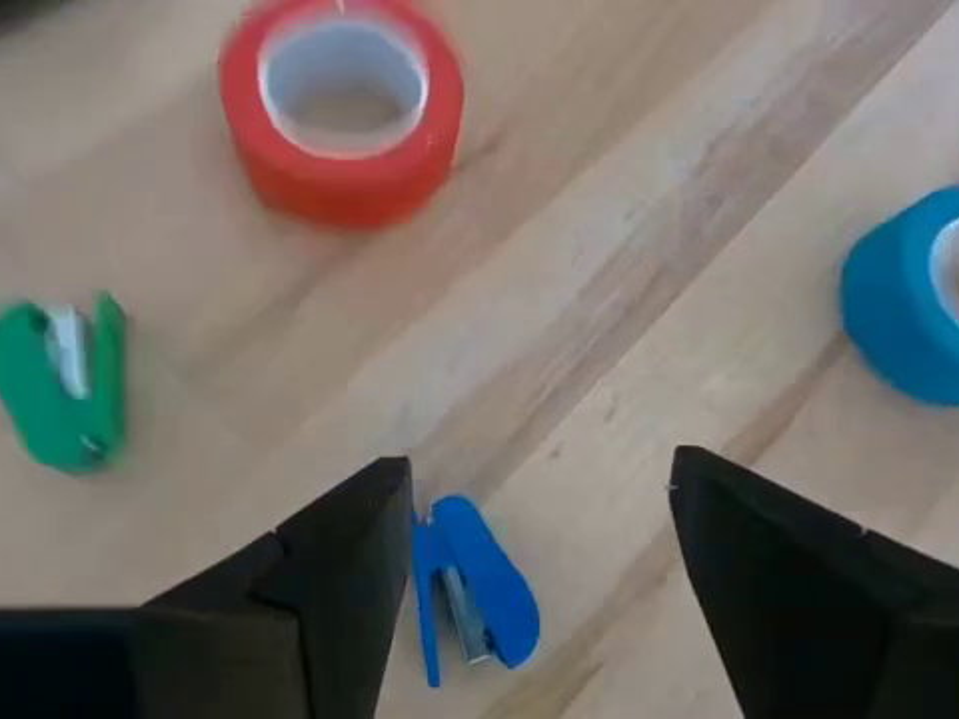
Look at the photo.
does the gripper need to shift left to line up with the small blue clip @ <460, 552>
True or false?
True.

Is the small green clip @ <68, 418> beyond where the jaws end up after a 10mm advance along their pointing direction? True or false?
True.

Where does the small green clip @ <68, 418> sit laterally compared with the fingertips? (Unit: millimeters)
About 100mm to the left, I think.

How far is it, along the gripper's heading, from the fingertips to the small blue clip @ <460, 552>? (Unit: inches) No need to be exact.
1in.

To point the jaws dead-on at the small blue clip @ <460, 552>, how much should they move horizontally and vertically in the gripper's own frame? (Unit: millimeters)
Move the gripper 13mm to the left and 35mm down.

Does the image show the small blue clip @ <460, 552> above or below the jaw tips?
In the image, the small blue clip @ <460, 552> is below the jaw tips.

